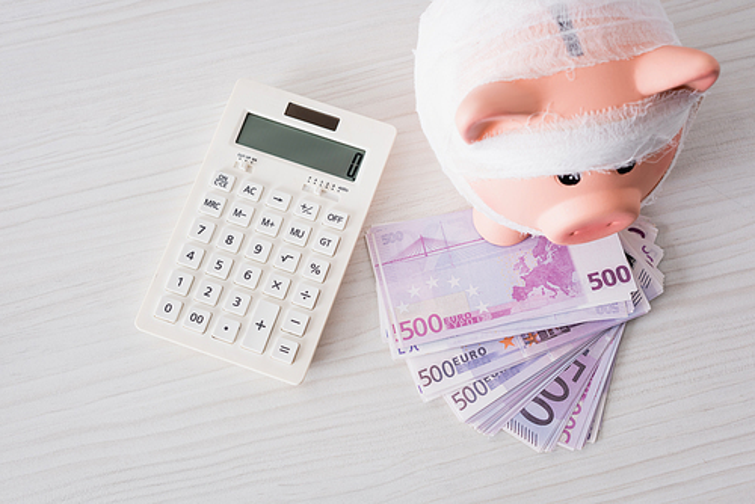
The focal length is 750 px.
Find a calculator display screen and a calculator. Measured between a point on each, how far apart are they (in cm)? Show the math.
Calculator display screen: pixel (301, 147), depth ≈ 45.9 cm
Calculator: pixel (266, 231), depth ≈ 44.7 cm
Offset in the image plane ≈ 5.6 cm
Depth offset = 45.9 − 44.7 = 1.2 cm
Straight-line distance = √(offset in the image plane² + depth offset²) = √(5.6² + 1.2²) = 5.7 cm
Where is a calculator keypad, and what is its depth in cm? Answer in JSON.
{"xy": [252, 267], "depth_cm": 44.5}
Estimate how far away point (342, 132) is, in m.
0.458
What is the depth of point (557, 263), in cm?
46.4
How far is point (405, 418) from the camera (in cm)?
45.0
